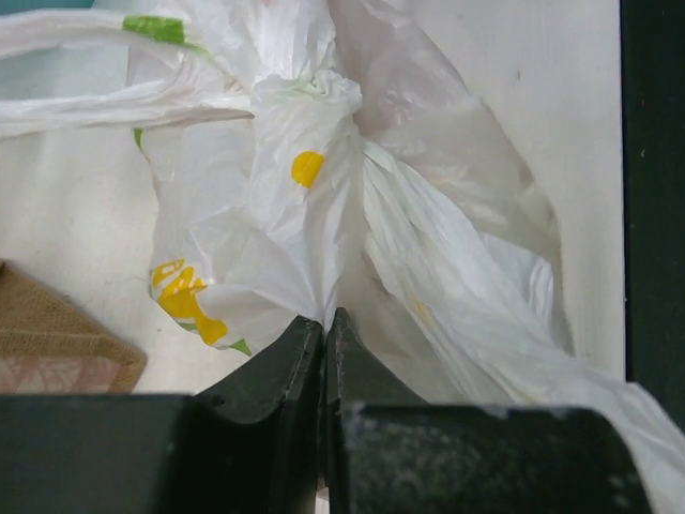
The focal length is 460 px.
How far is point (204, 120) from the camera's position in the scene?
166 mm

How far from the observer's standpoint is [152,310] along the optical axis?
301 millimetres

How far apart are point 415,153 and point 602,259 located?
139mm

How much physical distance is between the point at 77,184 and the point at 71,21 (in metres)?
0.188

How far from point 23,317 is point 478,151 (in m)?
0.283

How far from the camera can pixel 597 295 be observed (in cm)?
24.5

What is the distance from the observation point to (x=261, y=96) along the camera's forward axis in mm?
162

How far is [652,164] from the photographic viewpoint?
25.3 centimetres

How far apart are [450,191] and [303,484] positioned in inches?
4.71

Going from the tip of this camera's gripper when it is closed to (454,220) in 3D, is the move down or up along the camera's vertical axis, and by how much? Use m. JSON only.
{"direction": "up", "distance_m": 0.032}

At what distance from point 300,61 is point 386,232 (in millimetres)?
70

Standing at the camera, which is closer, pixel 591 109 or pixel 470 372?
pixel 470 372

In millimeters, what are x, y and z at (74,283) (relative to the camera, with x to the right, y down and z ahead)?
(-186, 18, 319)

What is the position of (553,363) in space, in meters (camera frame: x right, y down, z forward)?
(0.070, 0.035, 0.152)

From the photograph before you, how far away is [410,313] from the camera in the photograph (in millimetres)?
152

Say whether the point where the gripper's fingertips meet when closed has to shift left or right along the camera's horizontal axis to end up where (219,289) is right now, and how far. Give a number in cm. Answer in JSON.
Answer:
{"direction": "left", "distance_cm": 3.1}

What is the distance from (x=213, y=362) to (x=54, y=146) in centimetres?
21.7

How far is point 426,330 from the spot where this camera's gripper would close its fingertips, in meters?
0.033

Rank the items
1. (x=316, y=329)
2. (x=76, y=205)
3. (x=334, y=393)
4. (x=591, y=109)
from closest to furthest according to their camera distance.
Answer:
(x=334, y=393) < (x=316, y=329) < (x=591, y=109) < (x=76, y=205)

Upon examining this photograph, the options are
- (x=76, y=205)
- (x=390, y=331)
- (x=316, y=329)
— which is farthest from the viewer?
(x=76, y=205)

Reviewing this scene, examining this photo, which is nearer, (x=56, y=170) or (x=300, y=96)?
(x=300, y=96)

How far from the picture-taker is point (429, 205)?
0.166m

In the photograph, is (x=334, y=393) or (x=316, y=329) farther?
(x=316, y=329)

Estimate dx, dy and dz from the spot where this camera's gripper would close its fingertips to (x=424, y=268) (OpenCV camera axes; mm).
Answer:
(33, -15, 8)

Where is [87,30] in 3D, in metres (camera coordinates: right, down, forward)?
(-0.098, -0.087, 0.177)

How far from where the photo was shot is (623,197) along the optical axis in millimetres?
254

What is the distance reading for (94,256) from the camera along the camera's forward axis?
1.050ft
